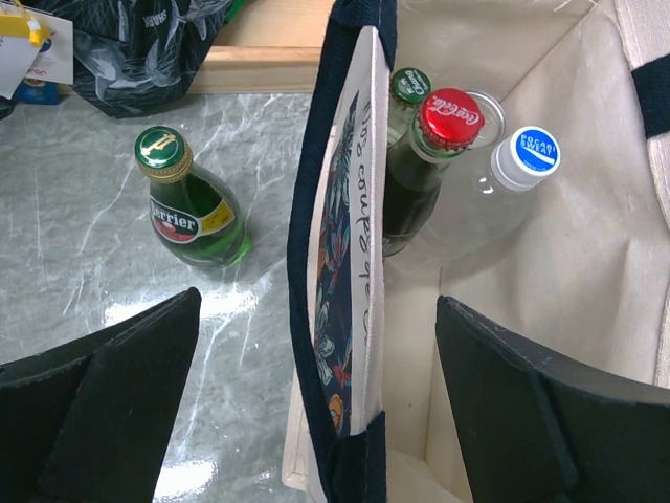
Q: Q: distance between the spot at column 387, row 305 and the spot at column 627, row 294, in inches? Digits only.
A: 8.5
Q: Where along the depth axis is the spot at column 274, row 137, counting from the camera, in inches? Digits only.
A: 16.8
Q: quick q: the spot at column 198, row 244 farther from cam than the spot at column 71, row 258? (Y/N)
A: N
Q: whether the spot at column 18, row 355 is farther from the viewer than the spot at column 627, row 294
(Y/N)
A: Y
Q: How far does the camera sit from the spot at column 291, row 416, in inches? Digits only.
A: 14.3
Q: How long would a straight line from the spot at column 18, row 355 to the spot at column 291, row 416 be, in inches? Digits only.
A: 9.5
